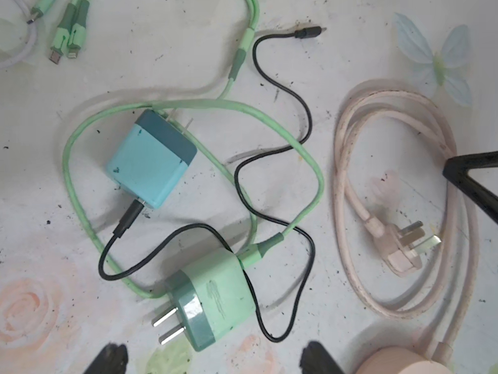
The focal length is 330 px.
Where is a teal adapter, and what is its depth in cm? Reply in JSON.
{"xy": [152, 160], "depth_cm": 20.0}
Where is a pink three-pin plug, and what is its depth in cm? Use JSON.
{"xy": [403, 247], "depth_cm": 25.0}
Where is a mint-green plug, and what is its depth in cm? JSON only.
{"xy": [208, 294], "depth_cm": 19.7}
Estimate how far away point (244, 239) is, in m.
0.241
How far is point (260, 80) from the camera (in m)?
0.262
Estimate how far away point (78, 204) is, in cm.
20.6
